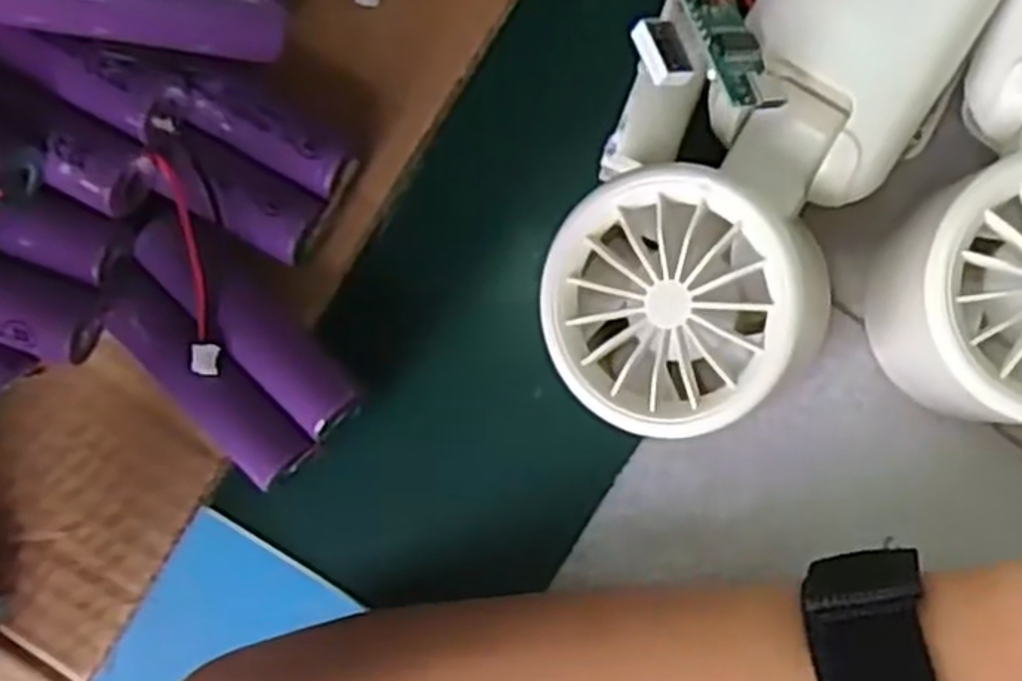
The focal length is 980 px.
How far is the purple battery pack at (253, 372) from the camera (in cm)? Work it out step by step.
Opposite edges: (136, 238), (318, 442)
True size ≈ 6.9 cm
Size in the image = √((318 − 136)² + (442 − 238)²) = 273 px
Depth = focal length × true size ÷ size in the image = 980 × 6.9 ÷ 273 = 24.8 cm
